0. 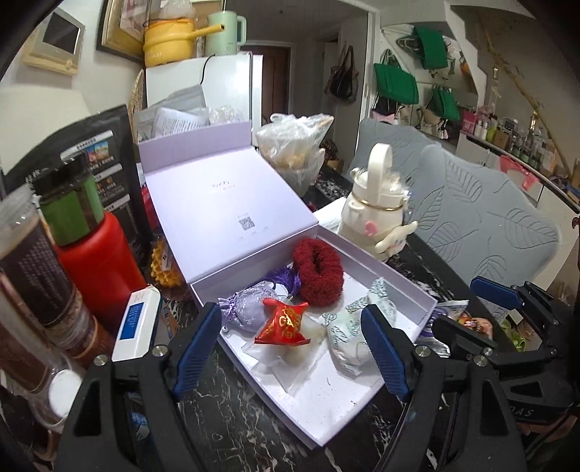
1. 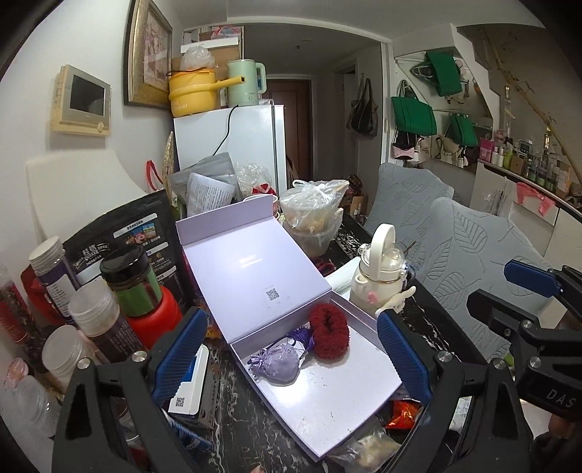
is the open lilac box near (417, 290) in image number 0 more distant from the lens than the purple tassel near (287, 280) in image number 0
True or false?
False.
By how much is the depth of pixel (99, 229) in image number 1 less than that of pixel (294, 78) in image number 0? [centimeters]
262.7 cm.
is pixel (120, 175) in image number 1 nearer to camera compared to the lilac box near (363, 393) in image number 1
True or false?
False.
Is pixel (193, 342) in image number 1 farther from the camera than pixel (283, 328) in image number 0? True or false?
False.
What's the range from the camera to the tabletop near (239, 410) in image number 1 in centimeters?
26.8 cm.
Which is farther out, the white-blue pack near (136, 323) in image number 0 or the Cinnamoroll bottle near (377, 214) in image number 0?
The Cinnamoroll bottle.
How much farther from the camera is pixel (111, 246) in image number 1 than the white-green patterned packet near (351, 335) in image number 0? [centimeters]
6.0 cm.
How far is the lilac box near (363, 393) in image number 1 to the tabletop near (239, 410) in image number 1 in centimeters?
19.4 cm.
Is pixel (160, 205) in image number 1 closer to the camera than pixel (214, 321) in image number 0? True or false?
False.
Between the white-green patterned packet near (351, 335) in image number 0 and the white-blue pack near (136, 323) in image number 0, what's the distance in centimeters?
21.8 cm.
